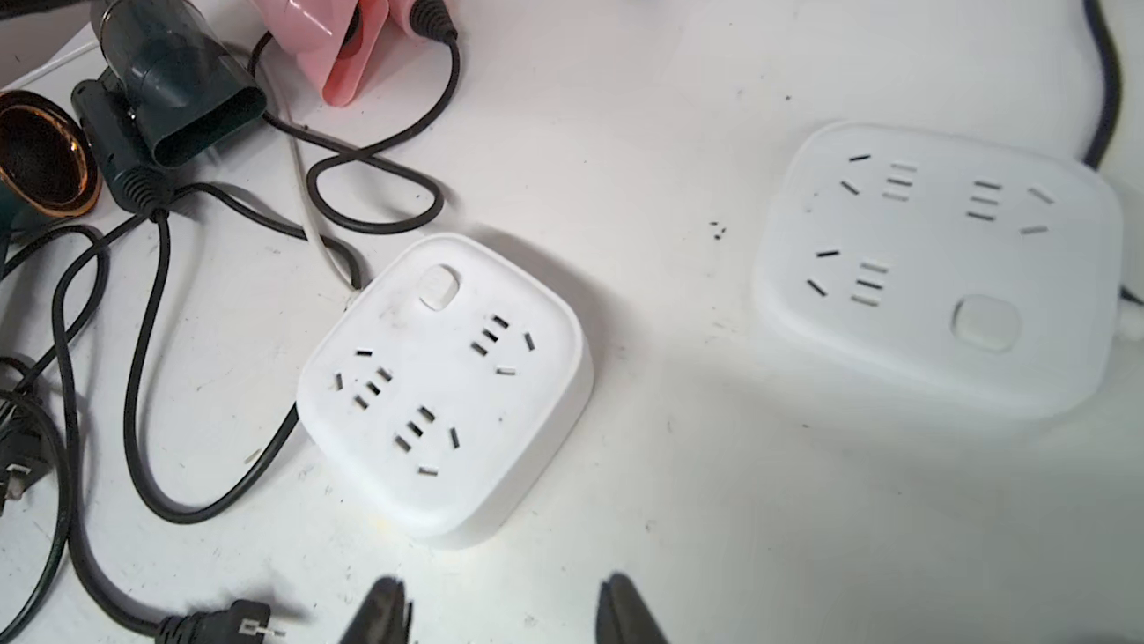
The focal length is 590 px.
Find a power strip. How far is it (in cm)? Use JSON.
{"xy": [447, 377], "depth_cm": 22.2}
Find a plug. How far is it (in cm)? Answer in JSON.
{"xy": [213, 641], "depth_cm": 21.1}
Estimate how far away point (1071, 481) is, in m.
0.179
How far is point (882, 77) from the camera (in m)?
0.271
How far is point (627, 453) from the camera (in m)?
0.220
